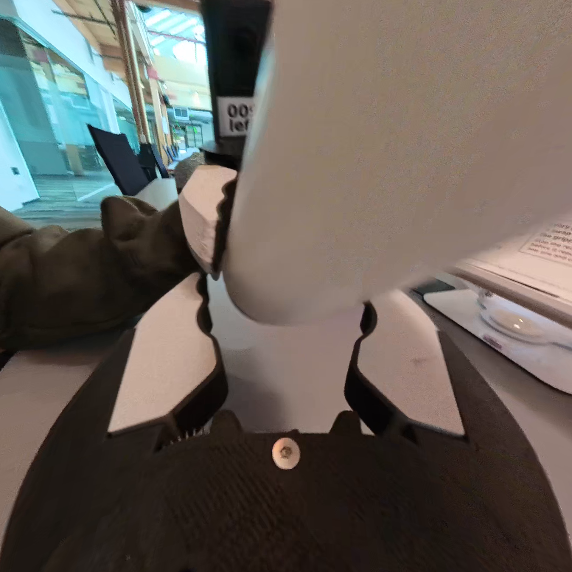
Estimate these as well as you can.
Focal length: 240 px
How far away from the viewer does the point at (237, 393) sit? (in feet)
Answer:
0.8 ft.
Has the point at (101, 175) got more than 9 ft of space between it and the camera? Reply YES or NO.
Answer:
YES.
How far is the point at (164, 4) located from the point at (46, 130)? (in feet)
Answer:
8.9 ft.
Could you check which is nearer to the camera, the point at (74, 151) or the point at (66, 354)?
Answer:
The point at (66, 354).
From where this photo was taken, how far away is the point at (164, 4)? (in feet)
Answer:
11.9 ft.
the depth at the point at (46, 130)? (in feet)
Answer:
12.9 ft.
Give me the range from the camera to the point at (198, 38). (in feet)
Answer:
15.0 ft.
